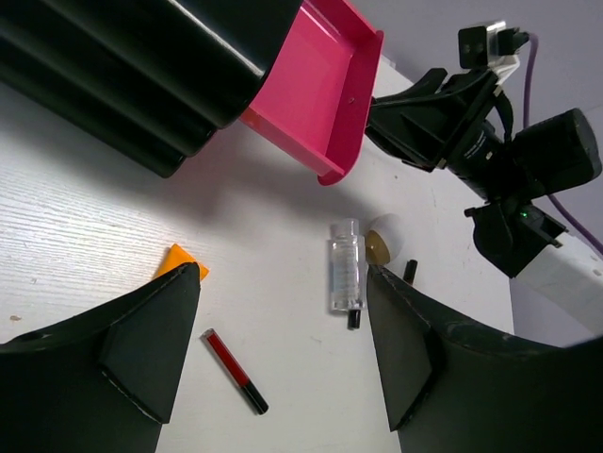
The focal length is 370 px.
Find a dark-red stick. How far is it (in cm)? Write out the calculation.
Location: (236, 371)
Edges: (206, 331), (265, 413)
Apparent size = √((265 - 206)² + (413 - 331)²) = 101 px
True size ≈ 10.5 cm
Distance = focal length · true size / apparent size = 370 · 10.5 / 101 = 38.5 cm
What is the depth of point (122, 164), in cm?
34.7
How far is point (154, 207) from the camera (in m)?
0.358
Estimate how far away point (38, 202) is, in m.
0.300
